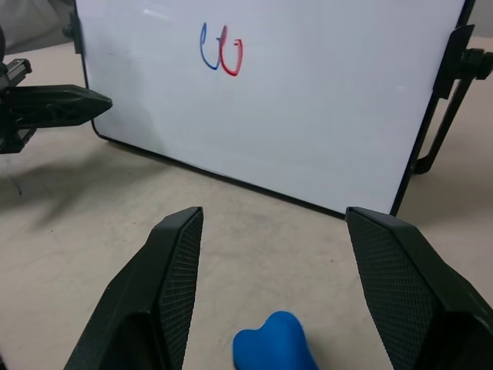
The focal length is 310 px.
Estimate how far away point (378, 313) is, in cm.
8.0
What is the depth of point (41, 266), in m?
0.203
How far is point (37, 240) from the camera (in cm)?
22.2
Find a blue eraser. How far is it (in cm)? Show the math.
Pixel: (273, 342)
Opposite edges: (233, 340), (306, 340)
Size in the image = 306 - 233 = 73 px
Real size ~ 3.5 cm
Distance from the camera = focal length * real size / size in the image = 310 * 3.5 / 73 = 14.9 cm
